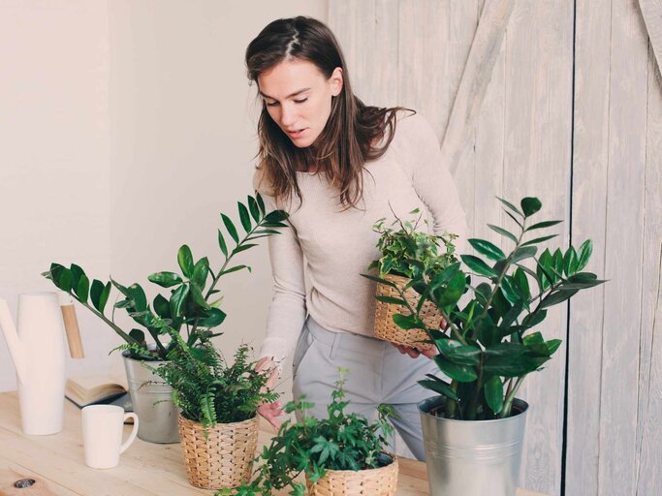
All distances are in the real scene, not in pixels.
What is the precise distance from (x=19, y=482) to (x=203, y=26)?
2.71 m

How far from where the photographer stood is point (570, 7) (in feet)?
8.09

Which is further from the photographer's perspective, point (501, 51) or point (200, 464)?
point (501, 51)

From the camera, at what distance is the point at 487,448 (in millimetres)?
1254

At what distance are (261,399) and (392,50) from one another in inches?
71.5

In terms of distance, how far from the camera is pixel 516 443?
4.23 ft

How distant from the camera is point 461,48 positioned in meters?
2.75

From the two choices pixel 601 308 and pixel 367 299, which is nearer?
pixel 367 299

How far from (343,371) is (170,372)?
341 millimetres

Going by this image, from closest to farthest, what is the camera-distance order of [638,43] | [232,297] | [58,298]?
[58,298] → [638,43] → [232,297]

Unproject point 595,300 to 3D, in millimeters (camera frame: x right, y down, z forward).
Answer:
(818, 163, 2477)

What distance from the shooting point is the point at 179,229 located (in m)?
3.94

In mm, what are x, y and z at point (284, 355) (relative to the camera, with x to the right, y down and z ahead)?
(-110, 253, 1892)

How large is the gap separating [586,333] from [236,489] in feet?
5.01

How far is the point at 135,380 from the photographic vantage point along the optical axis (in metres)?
1.69

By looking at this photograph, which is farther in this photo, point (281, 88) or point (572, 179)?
point (572, 179)

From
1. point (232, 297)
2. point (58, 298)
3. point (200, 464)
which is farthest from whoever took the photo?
point (232, 297)

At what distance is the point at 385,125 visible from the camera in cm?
195

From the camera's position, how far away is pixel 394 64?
115 inches

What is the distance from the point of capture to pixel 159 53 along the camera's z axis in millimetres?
4004

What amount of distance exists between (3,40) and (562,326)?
302cm

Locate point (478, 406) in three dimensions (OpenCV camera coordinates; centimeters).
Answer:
(24, 26, 129)

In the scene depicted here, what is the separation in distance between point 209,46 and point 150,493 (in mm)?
2675
